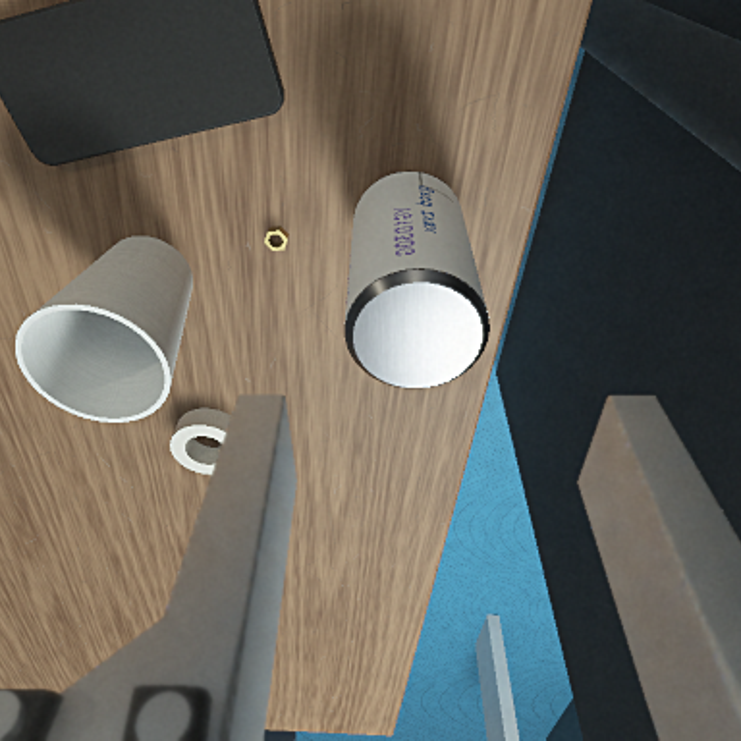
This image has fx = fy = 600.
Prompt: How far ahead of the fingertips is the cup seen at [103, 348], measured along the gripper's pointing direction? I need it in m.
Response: That'd be 0.220 m.

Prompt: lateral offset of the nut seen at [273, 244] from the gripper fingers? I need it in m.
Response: 0.074 m left, roughly.

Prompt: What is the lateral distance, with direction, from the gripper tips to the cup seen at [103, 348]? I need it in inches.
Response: It comes to 6.9 in left.

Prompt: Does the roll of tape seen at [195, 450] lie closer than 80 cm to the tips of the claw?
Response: Yes

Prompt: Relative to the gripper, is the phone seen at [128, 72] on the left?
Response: Yes

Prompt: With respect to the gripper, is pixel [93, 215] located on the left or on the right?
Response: Left, I think.

